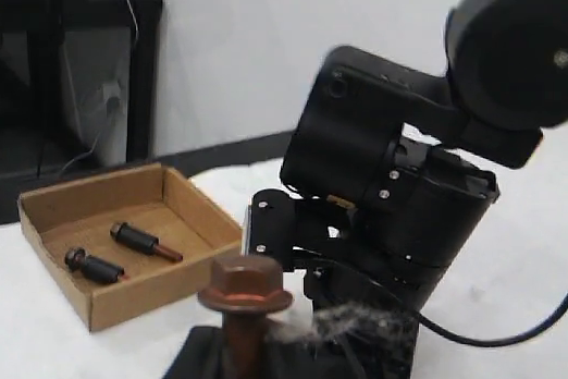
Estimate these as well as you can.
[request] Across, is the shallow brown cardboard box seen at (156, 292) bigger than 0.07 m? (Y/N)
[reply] Y
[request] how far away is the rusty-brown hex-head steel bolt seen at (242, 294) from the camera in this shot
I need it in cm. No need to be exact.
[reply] 11 cm
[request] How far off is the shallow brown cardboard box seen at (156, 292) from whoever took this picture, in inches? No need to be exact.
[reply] 17 in
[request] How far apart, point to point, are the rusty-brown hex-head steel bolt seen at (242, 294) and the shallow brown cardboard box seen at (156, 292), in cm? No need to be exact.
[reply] 34 cm
